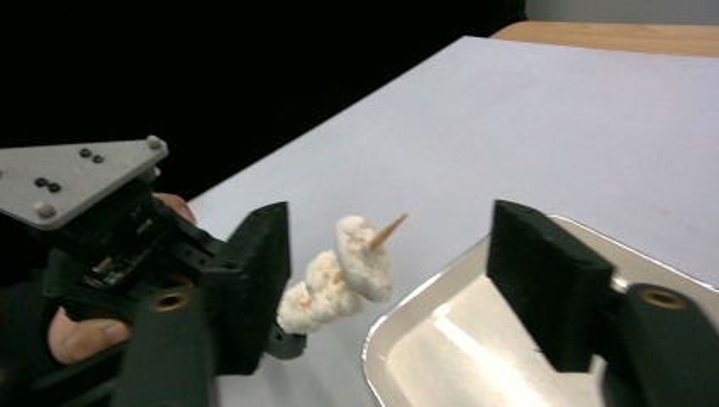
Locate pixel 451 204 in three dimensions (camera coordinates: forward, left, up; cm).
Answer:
(29.5, -7.4, -0.1)

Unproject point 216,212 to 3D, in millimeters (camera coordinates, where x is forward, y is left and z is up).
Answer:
(435, 168, -12)

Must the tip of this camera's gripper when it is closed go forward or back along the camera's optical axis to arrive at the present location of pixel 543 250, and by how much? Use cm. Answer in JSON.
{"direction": "back", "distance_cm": 3.4}

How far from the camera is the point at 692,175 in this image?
0.232 m

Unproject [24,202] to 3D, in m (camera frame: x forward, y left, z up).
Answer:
(0.130, 0.119, 0.000)

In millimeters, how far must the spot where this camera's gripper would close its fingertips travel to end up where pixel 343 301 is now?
41

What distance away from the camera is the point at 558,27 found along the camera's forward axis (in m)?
0.490

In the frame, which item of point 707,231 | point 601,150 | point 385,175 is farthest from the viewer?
point 385,175

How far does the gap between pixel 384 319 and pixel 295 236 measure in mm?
151

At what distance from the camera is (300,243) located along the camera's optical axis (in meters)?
0.331

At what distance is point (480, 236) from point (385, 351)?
104mm

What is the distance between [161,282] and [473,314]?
0.559 feet

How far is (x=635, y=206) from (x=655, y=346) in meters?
0.220

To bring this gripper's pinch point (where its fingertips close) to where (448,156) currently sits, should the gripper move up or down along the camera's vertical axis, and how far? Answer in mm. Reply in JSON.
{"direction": "up", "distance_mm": 50}

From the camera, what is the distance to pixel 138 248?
0.167 m

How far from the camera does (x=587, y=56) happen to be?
0.384 metres

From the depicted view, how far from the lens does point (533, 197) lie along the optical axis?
0.268 m

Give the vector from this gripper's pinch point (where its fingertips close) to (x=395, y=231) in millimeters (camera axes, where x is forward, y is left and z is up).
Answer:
(183, -21, -16)

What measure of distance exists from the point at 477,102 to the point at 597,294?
0.364 m

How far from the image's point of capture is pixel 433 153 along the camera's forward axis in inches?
14.11

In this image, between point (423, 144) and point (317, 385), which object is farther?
point (423, 144)

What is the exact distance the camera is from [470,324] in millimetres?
213

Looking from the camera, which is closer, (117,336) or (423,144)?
(117,336)

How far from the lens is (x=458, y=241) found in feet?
0.868

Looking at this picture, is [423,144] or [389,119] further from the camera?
[389,119]

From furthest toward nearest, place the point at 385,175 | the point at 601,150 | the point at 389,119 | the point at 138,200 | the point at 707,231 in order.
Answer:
the point at 389,119 > the point at 385,175 > the point at 601,150 > the point at 707,231 > the point at 138,200

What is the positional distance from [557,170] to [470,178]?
0.212 ft
